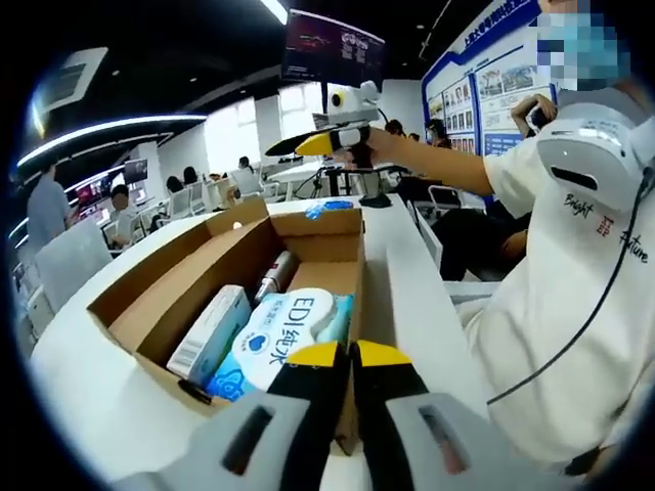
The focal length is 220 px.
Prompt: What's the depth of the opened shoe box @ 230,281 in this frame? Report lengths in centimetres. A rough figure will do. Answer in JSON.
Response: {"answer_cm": 23}

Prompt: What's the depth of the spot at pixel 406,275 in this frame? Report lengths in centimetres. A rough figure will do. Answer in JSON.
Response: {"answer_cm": 32}

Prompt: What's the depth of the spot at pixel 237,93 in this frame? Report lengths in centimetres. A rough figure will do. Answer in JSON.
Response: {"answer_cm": 356}

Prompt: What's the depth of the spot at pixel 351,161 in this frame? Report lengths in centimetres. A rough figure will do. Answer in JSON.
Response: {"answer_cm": 33}

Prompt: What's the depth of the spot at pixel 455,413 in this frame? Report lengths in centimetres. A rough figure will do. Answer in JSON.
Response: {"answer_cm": 5}

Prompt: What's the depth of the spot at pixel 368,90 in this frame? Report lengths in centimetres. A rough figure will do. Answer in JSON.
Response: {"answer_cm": 28}

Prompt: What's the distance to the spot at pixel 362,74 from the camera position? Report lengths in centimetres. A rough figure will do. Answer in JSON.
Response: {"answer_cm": 84}

